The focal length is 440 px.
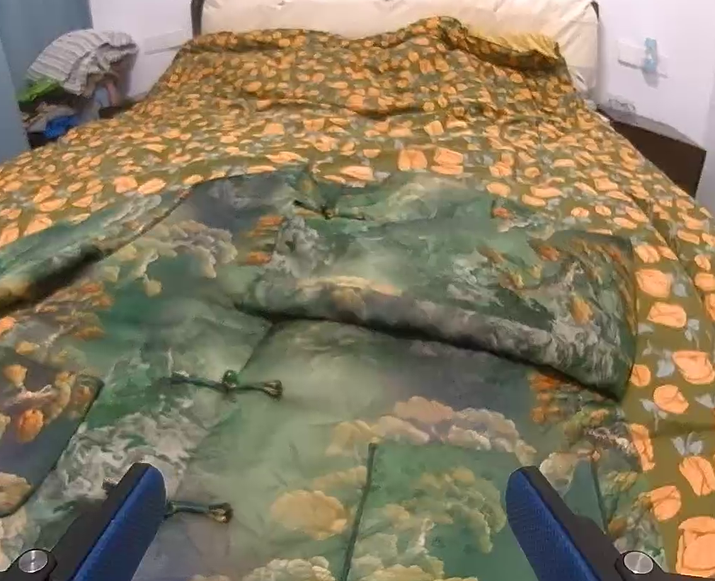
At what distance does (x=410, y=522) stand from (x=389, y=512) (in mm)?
12

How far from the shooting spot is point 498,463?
0.227 metres

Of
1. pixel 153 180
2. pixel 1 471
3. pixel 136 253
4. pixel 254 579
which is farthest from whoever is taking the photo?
pixel 153 180

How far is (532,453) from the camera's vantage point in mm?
232

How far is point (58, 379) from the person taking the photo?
0.279 meters

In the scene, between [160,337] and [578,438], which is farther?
[160,337]

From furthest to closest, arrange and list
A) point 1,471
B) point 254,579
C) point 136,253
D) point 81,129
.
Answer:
point 81,129, point 136,253, point 1,471, point 254,579

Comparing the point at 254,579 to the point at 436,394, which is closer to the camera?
the point at 254,579

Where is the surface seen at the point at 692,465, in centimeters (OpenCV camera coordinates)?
(25.6, 11.9, 23.5)

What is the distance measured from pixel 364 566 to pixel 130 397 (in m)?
0.200

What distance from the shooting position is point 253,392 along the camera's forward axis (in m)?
0.271

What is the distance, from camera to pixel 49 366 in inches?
11.53

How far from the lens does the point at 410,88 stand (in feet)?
4.059

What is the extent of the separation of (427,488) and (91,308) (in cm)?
33.9

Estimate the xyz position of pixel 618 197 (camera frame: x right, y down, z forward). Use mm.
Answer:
(422, -163, 607)

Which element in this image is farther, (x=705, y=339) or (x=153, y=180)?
(x=153, y=180)

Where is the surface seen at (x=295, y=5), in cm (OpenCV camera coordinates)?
(-23.2, -118.0, 149.4)

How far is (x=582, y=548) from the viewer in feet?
0.224

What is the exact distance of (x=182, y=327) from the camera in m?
0.333

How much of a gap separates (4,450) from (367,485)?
0.259m

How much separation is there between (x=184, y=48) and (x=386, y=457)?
2007 mm

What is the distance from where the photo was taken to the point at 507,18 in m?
1.336

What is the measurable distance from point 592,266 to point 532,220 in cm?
12.6
